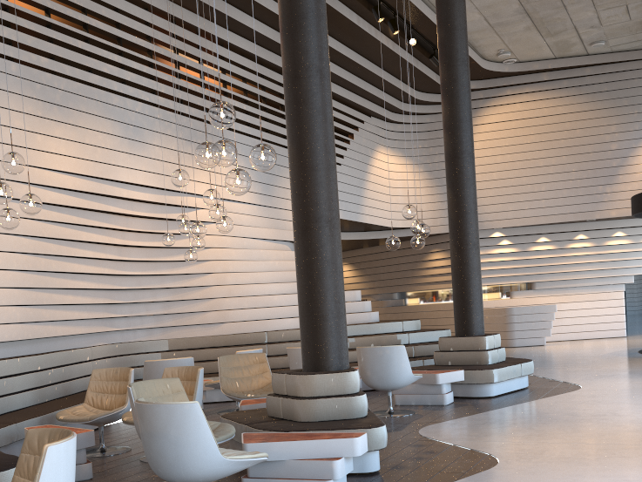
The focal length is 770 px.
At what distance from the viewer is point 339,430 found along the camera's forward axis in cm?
529

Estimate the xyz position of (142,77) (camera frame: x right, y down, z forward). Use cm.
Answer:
(-226, -205, 989)

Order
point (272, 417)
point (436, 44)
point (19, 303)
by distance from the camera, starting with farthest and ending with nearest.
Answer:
point (436, 44)
point (19, 303)
point (272, 417)

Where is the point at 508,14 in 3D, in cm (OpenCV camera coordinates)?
(329, -395, 1445)

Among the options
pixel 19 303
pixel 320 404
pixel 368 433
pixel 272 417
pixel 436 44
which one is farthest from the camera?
pixel 436 44

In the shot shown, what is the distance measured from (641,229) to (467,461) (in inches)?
554

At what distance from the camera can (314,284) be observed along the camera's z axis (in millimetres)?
5955

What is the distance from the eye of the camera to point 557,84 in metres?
17.6

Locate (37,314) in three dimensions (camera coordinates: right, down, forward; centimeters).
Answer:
(-304, 78, 807)

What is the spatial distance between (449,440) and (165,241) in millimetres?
4428

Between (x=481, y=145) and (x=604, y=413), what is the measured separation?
11189 millimetres

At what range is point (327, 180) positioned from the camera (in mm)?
6057

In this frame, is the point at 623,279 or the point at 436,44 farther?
the point at 623,279

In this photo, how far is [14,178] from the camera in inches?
305

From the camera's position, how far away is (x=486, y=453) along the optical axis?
5.86 m

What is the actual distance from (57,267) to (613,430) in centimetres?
588

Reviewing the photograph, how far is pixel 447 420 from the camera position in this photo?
7.59 metres

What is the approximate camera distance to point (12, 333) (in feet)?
24.8

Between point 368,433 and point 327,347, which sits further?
point 327,347

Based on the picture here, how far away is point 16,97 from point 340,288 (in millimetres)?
4201

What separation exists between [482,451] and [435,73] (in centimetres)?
1215

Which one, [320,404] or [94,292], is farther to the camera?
[94,292]

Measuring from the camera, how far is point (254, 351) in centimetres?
907
